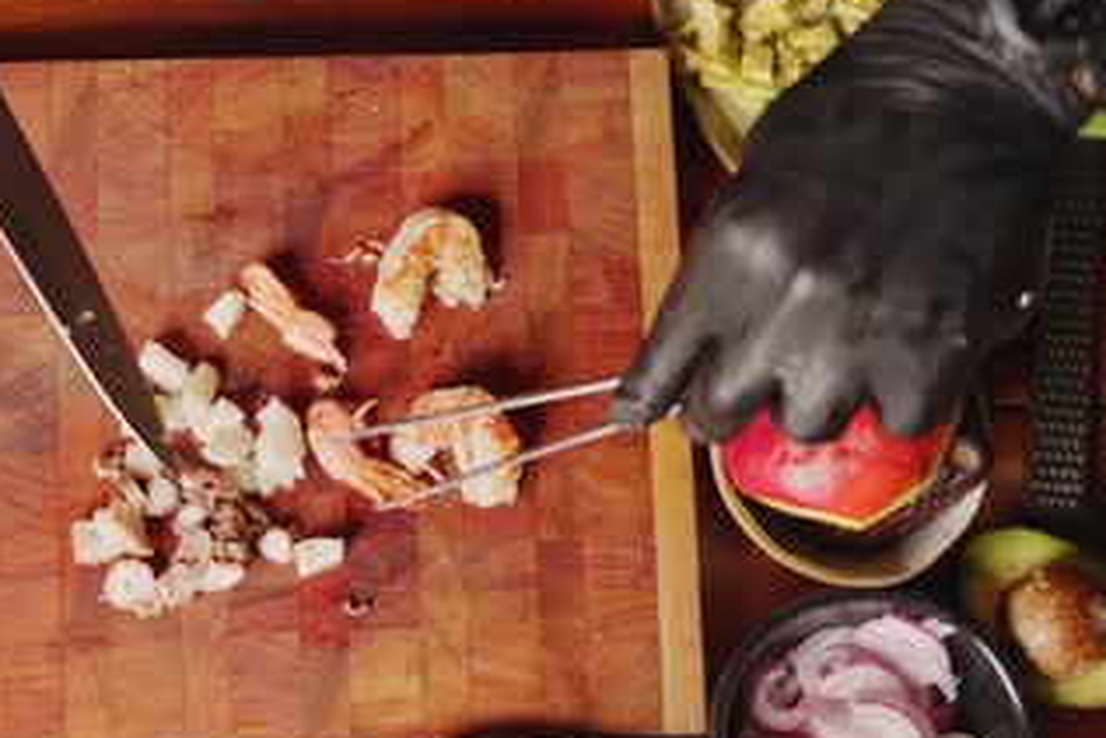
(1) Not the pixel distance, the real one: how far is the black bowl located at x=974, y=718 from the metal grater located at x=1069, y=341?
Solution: About 7.1 in.
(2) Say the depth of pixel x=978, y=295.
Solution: Maybe 30.3 in.
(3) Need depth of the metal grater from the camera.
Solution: About 39.5 in.
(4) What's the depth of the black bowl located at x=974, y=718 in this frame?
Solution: The camera is 37.8 in from the black bowl located at x=974, y=718.
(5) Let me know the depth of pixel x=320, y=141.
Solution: It's about 39.8 in away.
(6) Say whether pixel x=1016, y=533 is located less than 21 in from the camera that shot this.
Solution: No.
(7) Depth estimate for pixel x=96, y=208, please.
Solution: About 39.5 in.
